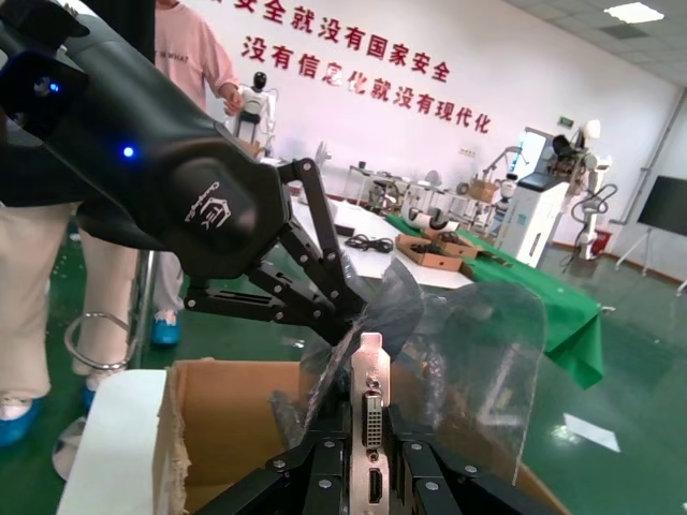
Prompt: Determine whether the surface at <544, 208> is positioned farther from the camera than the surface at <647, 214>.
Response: no

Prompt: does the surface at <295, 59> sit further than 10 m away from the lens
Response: no

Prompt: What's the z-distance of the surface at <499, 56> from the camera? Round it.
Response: approx. 6.0 m

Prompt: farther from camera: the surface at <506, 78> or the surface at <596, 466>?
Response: the surface at <506, 78>

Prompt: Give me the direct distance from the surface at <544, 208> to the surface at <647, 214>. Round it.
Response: approx. 4.6 m

